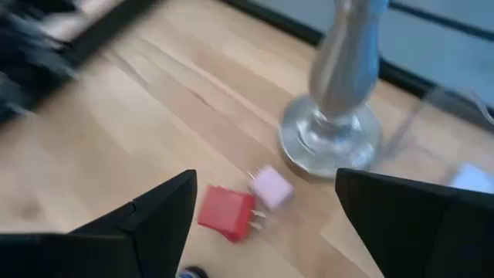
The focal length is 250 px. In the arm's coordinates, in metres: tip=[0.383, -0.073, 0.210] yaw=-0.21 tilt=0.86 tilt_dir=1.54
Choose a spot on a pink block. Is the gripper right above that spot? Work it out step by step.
Pink block: at (272, 188)
Going straight down, the gripper lands at: (290, 237)
Gap right in the picture ≈ -0.018 m
Gap up in the picture ≈ 0.054 m
Picture right, in the arm's axes = (cos(yaw), sin(yaw)) = (cos(-0.21), sin(-0.21)) = (0.978, -0.208)
Picture up, in the arm's axes = (-sin(yaw), cos(yaw)) = (0.208, 0.978)
Move = gap right · picture right + gap up · picture up = -0.018 · (0.978, -0.208) + 0.054 · (0.208, 0.978) = (-0.006, 0.057) m
Goal = tip + move = (0.383, -0.073) + (-0.006, 0.057) = (0.377, -0.016) m
Length of the move = √((-0.006)² + 0.057²) = 0.057 m
Lined up (within 0.02 m)? 0.057 ≥ 0.02, so no
